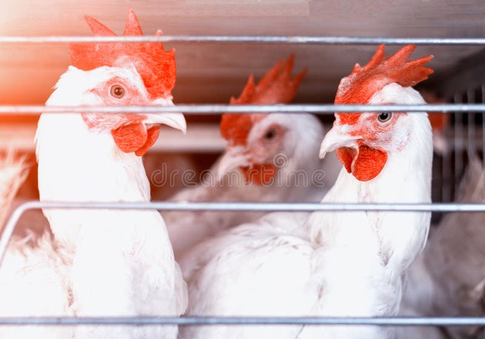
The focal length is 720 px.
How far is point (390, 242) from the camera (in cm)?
38.3
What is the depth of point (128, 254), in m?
0.36
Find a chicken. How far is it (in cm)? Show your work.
Pixel: (257, 161)
Edge pixels: (176, 256), (305, 70)
Size in pixels = sqrt((305 - 176)^2 + (256 - 70)^2) = 226 px
True size ≈ 17.0 cm
Depth = focal length * true size / size in pixels = 720 * 17.0 / 226 = 54.2 cm
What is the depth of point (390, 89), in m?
0.38
